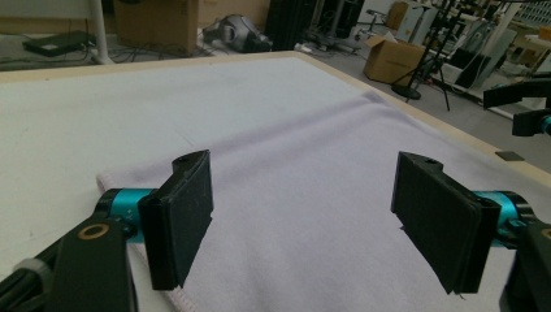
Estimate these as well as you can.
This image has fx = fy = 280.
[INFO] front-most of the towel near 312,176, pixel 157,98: towel near 312,176
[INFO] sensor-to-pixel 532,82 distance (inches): 13.2
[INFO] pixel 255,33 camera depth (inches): 92.0
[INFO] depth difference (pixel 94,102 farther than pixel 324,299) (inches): 4.5
